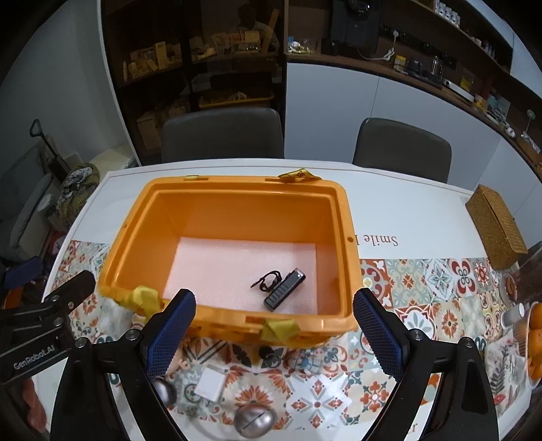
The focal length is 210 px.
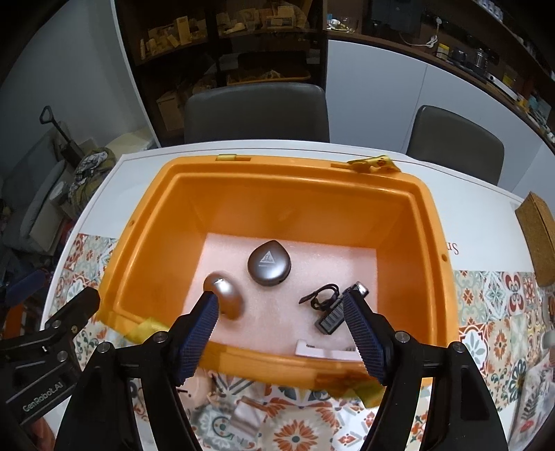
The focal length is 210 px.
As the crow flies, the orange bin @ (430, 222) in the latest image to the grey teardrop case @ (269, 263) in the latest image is 0.187 metres.
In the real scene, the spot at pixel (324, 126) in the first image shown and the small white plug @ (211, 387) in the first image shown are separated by 0.962 metres, point to point.
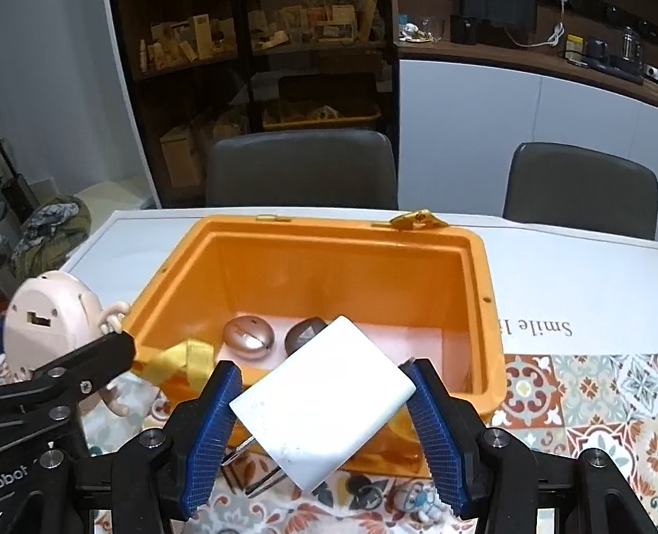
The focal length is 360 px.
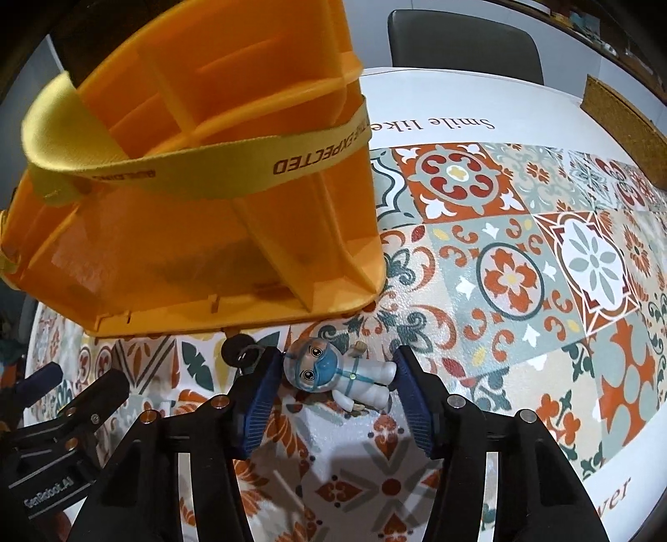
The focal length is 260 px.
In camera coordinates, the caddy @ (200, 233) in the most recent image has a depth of 0.090 metres.
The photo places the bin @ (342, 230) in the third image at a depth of 0.352 metres.
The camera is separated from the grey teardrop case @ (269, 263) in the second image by 0.262 metres.
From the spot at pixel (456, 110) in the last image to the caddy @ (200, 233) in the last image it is 0.317 metres.
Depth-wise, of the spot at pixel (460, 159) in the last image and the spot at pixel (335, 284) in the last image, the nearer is the spot at pixel (335, 284) in the last image.
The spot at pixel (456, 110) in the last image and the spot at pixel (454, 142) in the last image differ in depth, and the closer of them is the spot at pixel (454, 142) in the last image.
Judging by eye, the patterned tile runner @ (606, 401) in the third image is 0.312 metres from the camera.
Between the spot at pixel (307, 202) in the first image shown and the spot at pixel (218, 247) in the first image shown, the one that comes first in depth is the spot at pixel (307, 202) in the first image shown.
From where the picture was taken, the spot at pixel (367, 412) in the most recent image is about 0.117 metres away.
